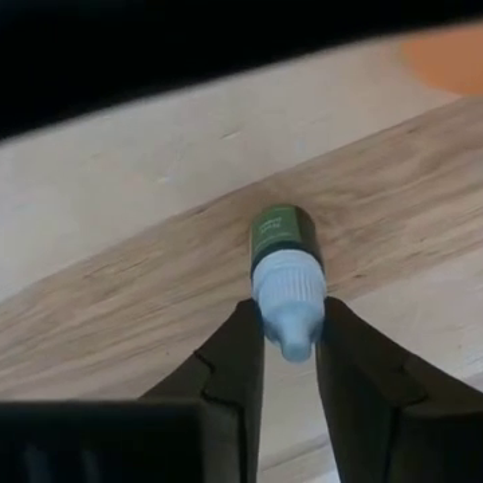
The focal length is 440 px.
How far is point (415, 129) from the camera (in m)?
0.128
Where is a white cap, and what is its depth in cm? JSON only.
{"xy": [287, 277], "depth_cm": 10.2}
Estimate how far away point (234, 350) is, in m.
0.076
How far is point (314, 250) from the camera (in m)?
0.113
